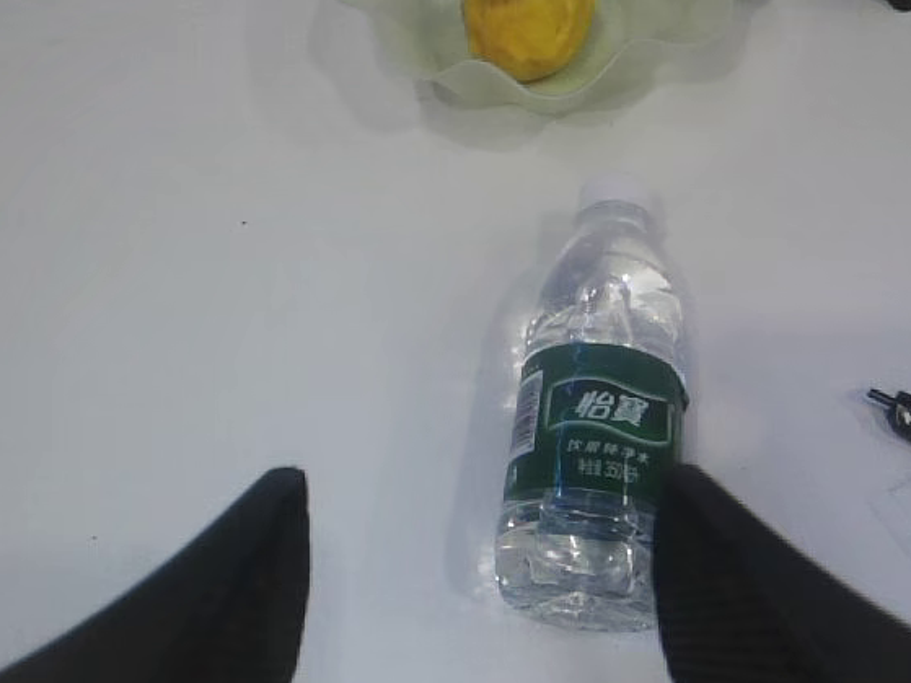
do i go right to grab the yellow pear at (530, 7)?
yes
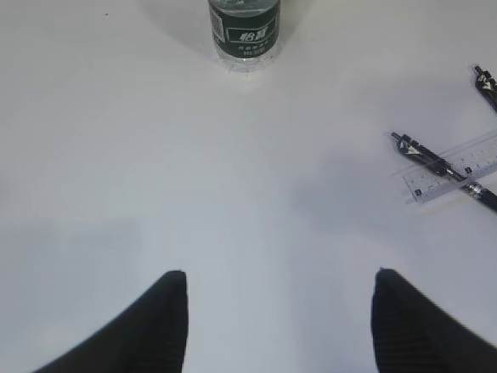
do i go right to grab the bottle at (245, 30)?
no
